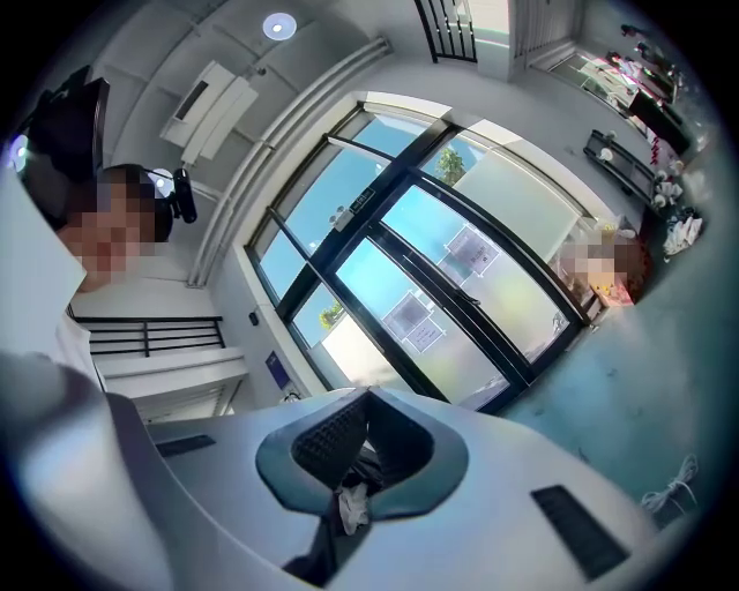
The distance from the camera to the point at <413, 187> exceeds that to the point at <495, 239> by 1.1 ft.
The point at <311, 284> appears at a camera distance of 7.0 ft.
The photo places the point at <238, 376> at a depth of 7.0 ft.
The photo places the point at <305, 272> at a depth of 7.0 ft.
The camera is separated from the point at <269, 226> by 8.9 ft.
